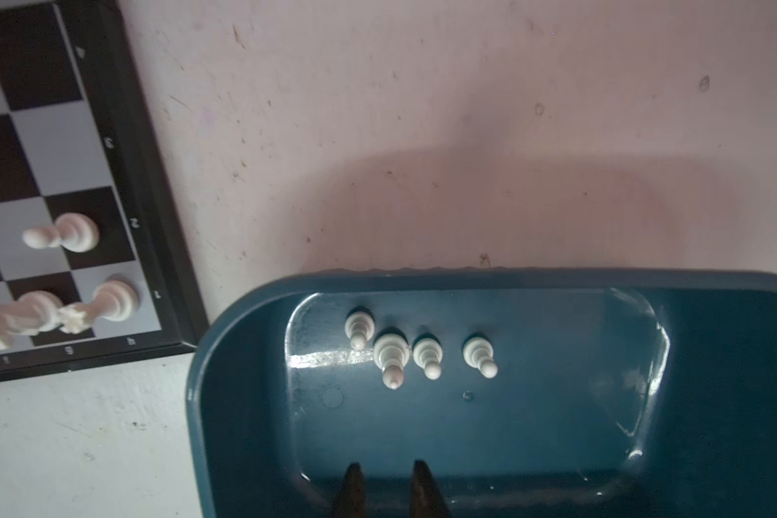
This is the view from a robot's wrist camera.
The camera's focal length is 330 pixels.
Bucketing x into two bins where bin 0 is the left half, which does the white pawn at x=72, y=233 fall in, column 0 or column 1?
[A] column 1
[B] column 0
[B]
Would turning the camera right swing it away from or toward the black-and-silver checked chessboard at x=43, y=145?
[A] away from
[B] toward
[A]
